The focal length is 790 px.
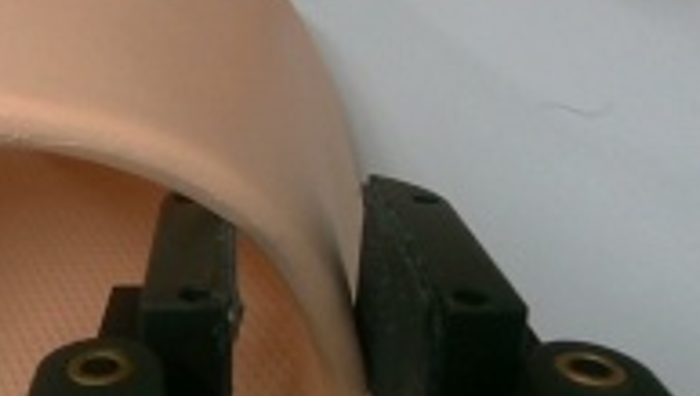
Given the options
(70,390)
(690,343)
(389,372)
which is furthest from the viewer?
(690,343)

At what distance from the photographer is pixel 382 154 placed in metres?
0.18

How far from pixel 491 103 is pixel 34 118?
127 millimetres

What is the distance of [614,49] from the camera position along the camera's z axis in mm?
196

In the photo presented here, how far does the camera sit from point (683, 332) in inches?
6.16

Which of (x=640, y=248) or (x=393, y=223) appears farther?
(x=640, y=248)

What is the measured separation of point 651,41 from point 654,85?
0.044ft

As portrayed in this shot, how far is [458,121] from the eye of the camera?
18.3 cm

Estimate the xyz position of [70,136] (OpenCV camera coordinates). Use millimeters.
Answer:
(-29, -6, 79)

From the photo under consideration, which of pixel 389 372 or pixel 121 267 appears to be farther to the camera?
pixel 121 267

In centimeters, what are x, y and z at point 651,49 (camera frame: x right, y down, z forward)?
(6.8, -3.4, 19.6)

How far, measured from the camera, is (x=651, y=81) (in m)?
0.19

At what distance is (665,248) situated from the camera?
16.6 cm

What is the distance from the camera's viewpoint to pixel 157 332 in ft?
0.24

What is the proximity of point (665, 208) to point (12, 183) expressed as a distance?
13.7cm

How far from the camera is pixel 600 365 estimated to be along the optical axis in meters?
0.07

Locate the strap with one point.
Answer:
[52, 49]

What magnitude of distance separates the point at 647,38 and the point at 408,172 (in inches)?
2.68
